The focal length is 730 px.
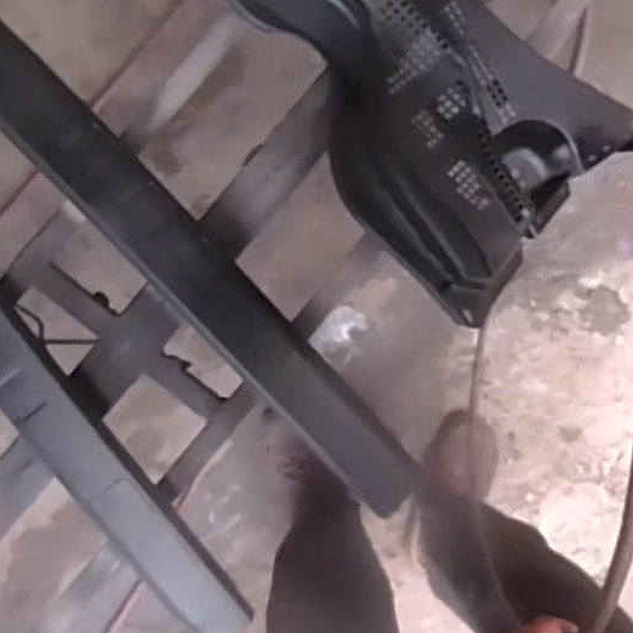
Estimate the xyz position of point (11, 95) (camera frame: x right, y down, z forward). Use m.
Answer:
(-0.264, -0.192, 0.620)

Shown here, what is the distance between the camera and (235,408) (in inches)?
28.62

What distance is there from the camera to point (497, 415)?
1.273 meters

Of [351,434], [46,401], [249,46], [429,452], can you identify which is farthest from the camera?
[429,452]

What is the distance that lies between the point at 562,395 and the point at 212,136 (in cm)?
71.3

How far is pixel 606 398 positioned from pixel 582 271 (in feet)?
0.718

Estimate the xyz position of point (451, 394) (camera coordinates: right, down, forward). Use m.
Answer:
(0.226, 0.132, 1.246)

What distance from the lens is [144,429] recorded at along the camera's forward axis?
117.8 cm

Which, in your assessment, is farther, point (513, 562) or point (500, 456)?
point (500, 456)

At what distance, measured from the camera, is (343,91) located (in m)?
0.675

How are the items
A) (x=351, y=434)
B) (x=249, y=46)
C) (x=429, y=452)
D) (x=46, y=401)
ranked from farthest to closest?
(x=429, y=452)
(x=249, y=46)
(x=351, y=434)
(x=46, y=401)

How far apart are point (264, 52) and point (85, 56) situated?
28.0cm

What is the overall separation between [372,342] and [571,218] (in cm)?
38.9

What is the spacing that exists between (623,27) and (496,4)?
200mm

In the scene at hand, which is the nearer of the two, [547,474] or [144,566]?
[144,566]

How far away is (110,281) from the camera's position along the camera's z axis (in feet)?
3.774

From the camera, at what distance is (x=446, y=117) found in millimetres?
694

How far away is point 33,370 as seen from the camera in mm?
652

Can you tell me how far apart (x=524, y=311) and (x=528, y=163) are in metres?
0.552

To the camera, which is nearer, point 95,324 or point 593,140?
point 95,324

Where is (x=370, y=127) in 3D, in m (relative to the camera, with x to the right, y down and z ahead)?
(0.050, -0.176, 0.686)

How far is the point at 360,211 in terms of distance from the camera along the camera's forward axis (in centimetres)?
69.9

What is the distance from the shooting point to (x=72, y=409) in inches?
26.22
